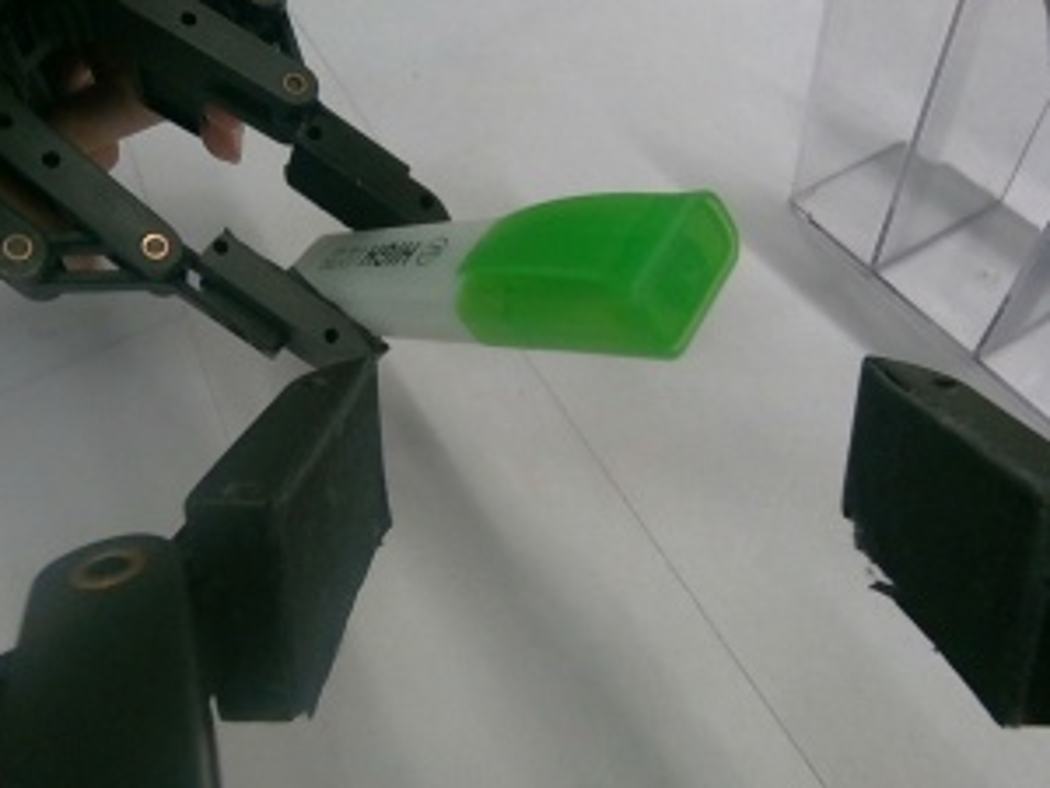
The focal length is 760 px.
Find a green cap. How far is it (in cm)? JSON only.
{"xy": [593, 274], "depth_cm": 10.8}
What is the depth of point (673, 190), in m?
0.276
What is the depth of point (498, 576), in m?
0.197
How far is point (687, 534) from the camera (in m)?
0.198
